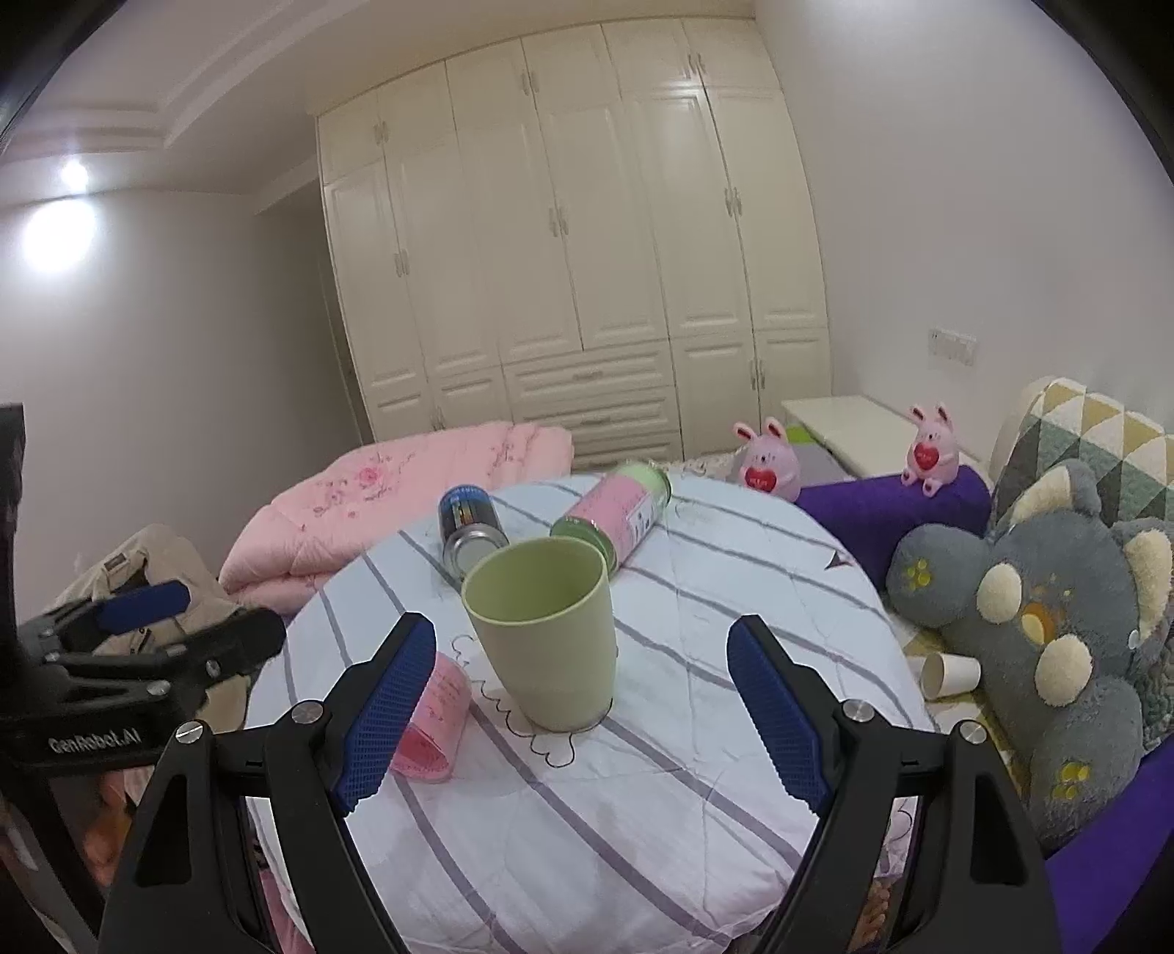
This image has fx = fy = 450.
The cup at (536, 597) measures 7.0 cm across.
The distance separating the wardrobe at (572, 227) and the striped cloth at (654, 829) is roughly 211.4 cm.
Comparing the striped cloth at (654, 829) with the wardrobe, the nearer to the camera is the striped cloth.
